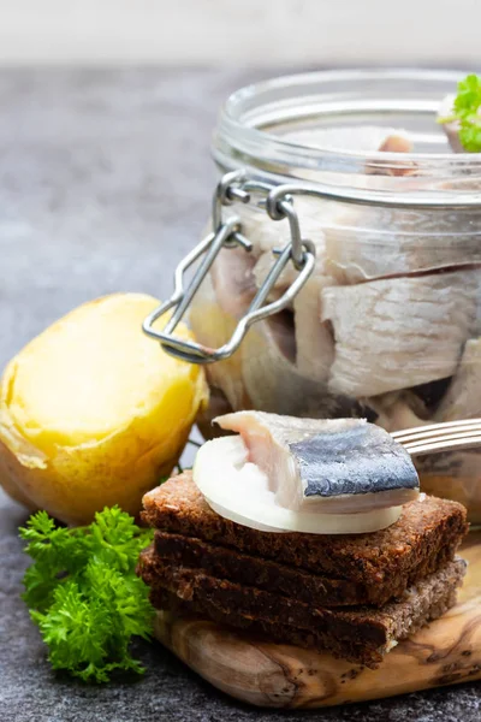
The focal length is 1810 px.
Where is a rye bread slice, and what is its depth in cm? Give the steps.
Pixel: (318, 549)
Opposite edges: (142, 515), (455, 549)
Span in pixels = sqrt((455 - 142)^2 + (549 - 515)^2) = 315 px
Actual span ≈ 6.8 cm
Depth = focal length * actual span / span in pixels = 1810 * 6.8 / 315 = 39.1 cm
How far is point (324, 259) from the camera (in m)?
0.45
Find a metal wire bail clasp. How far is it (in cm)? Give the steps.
Pixel: (209, 255)
Opposite edges: (178, 356), (281, 188)
Span in pixels = sqrt((281 - 178)^2 + (356 - 188)^2) = 197 px
Actual span ≈ 4.8 cm
Depth = focal length * actual span / span in pixels = 1810 * 4.8 / 197 = 44.1 cm
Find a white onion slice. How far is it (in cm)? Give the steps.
Pixel: (257, 498)
Opposite edges: (195, 469), (385, 527)
Span in pixels = sqrt((385 - 195)^2 + (527 - 469)^2) = 199 px
Actual span ≈ 4.3 cm
Depth = focal length * actual span / span in pixels = 1810 * 4.3 / 199 = 39.1 cm
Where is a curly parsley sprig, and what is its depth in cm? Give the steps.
Pixel: (88, 592)
Opposite edges: (78, 527), (101, 681)
Span in pixels = sqrt((101 - 78)^2 + (681 - 527)^2) = 156 px
Actual span ≈ 3.5 cm
Depth = focal length * actual span / span in pixels = 1810 * 3.5 / 156 = 40.6 cm
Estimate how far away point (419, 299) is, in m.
0.43
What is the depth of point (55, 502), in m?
0.46
